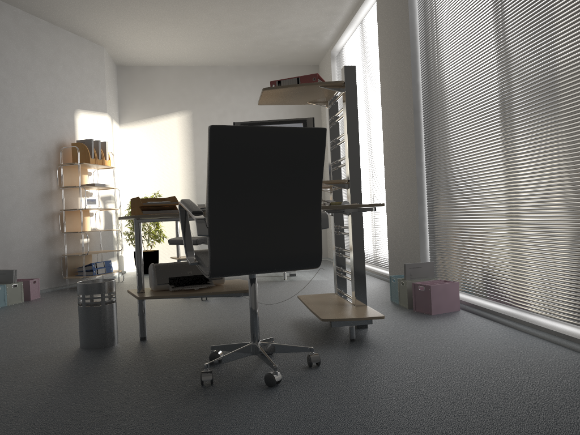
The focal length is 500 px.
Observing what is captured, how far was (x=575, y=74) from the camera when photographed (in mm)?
2374

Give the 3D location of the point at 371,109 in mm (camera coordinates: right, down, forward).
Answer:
(901, -1194, 5528)

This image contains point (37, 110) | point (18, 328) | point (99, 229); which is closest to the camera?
point (18, 328)

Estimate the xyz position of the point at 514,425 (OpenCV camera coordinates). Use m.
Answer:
(0.70, 0.65, 1.57)

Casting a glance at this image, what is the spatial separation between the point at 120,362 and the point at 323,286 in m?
2.58

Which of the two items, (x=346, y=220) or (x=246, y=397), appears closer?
(x=246, y=397)

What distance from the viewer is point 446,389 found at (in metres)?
1.91

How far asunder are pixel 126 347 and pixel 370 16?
165 inches

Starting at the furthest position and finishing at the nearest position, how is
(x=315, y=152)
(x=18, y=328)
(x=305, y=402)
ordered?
(x=18, y=328) > (x=315, y=152) > (x=305, y=402)

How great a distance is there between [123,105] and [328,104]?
4785mm

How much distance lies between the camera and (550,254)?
2.62m

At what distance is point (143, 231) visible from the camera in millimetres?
6795

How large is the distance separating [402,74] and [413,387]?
122 inches

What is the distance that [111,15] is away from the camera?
552cm

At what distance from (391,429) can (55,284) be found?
4.93m

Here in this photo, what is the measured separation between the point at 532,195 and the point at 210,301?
2630 millimetres

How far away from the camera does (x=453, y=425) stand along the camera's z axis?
1.59 metres

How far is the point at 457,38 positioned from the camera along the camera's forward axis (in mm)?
3496

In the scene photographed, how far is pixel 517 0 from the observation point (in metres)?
2.98

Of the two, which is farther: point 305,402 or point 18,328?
point 18,328

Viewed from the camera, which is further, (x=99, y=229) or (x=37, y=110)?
(x=99, y=229)

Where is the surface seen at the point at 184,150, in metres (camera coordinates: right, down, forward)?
(-1.55, -0.99, 7.43)

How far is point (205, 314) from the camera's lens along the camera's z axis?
367cm
